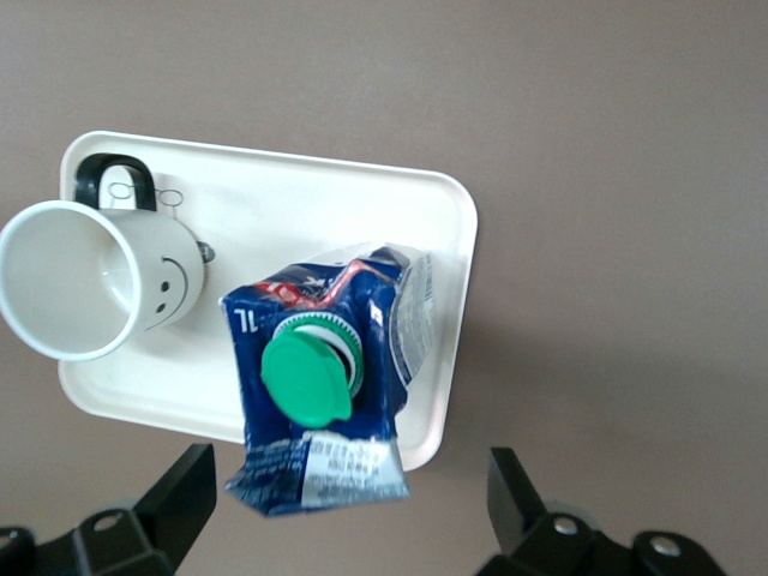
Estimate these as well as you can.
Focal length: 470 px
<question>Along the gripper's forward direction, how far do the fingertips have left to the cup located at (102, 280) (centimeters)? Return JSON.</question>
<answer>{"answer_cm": 16.7}</answer>
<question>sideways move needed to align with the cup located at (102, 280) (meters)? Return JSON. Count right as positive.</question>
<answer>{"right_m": -0.187}</answer>
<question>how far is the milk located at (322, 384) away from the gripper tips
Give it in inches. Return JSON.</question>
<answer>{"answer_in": 1.7}</answer>
